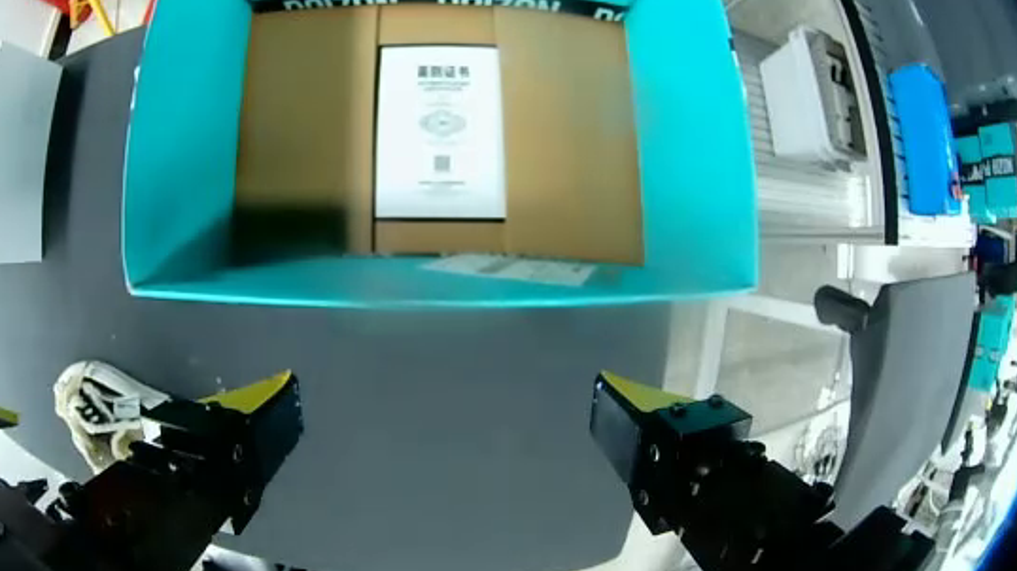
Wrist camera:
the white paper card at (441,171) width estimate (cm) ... 11
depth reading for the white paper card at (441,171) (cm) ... 35
